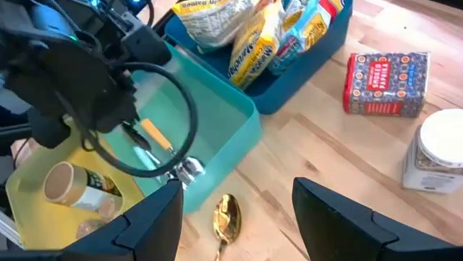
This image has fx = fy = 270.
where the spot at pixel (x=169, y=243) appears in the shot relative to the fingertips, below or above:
Below.
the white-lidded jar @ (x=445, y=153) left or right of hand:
Right.
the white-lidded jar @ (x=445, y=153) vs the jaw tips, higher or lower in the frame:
Higher.
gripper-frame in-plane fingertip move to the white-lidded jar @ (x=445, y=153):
163 millimeters right, 21 millimeters down.
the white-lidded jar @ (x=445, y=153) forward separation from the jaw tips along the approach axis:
95 millimeters.
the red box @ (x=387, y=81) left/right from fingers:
181 millimeters right.
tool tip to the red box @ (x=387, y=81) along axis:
217 millimeters.
